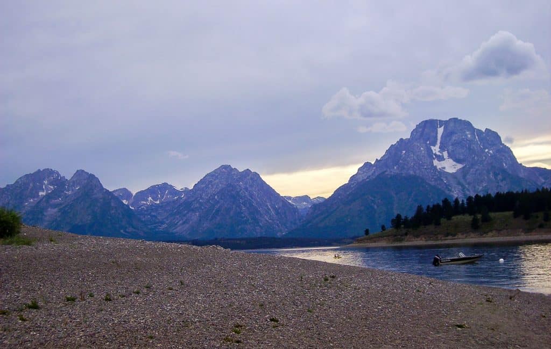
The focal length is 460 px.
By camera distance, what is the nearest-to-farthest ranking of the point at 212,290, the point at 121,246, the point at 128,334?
the point at 128,334 → the point at 212,290 → the point at 121,246

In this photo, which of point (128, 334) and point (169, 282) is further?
point (169, 282)

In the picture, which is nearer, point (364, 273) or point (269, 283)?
point (269, 283)

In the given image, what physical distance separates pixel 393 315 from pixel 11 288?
21164 millimetres

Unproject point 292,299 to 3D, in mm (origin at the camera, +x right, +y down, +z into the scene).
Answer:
(1086, 7800, 28828)

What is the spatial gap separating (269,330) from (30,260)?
1800cm

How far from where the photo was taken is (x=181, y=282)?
3002 cm

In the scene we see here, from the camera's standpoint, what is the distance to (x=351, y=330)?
2380 centimetres

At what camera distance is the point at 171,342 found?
1945cm

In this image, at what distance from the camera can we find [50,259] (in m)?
31.6

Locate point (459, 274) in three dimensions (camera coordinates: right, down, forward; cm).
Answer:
(2621, 1424, 6625)

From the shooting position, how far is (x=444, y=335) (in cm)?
2425

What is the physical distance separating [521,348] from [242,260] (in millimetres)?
24326

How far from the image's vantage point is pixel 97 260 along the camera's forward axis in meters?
33.1

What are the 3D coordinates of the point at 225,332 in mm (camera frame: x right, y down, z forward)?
(-2314, 7343, 21594)

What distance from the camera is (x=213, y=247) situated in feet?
175

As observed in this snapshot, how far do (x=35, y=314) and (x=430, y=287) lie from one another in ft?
96.0

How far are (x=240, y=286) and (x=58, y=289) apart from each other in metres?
11.1

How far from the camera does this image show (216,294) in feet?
92.7

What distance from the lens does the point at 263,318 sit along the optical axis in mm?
24375

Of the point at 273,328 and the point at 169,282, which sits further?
the point at 169,282

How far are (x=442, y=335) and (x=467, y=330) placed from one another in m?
2.17

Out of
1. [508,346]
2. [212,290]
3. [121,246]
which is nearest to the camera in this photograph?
[508,346]
